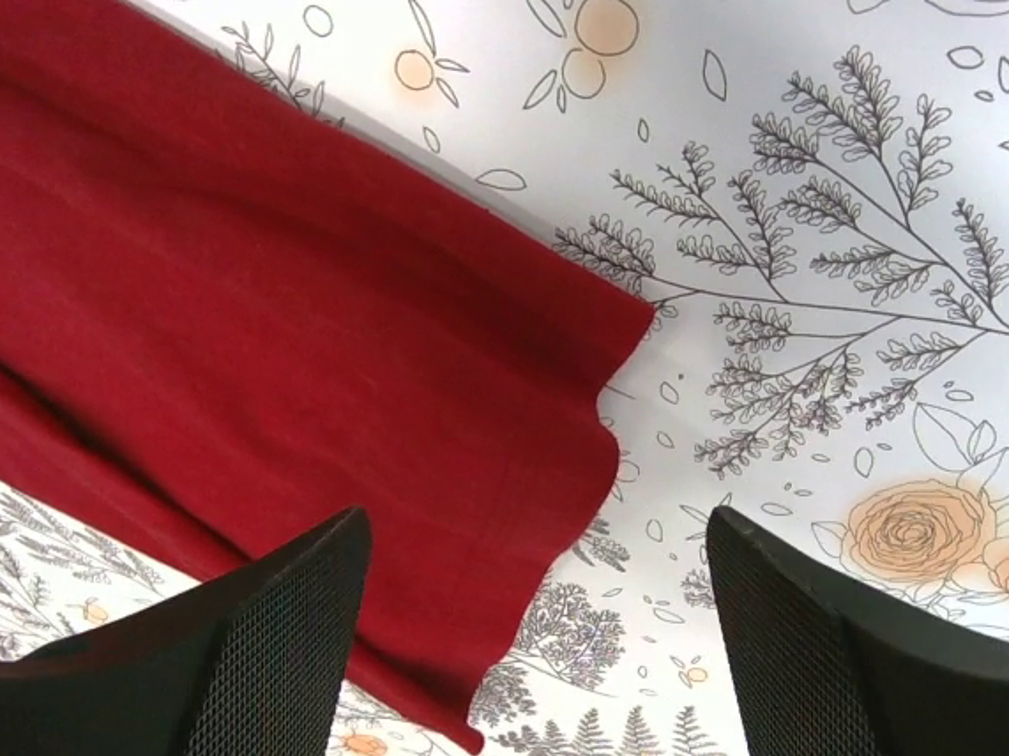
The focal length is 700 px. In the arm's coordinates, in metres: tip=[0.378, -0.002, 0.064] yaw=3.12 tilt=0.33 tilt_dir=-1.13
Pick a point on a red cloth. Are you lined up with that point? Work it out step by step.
Red cloth: pixel (250, 331)
Going straight down, the gripper lands at: (563, 417)
Gap right in the picture ≈ -0.084 m
Gap up in the picture ≈ 0.019 m
Picture right, in the arm's axes = (cos(yaw), sin(yaw)) = (cos(3.12), sin(3.12)) = (-1.000, 0.022)
Picture up, in the arm's axes = (-sin(yaw), cos(yaw)) = (-0.022, -1.000)
Move = gap right × picture right + gap up × picture up = -0.084 × (-1.000, 0.022) + 0.019 × (-0.022, -1.000) = (0.084, -0.021) m
Goal = tip + move = (0.378, -0.002) + (0.084, -0.021) = (0.462, -0.023) m
Distance to move = √(0.084² + (-0.021)²) = 0.087 m
Lined up (within 0.02 m)? 0.087 ≥ 0.02, so no
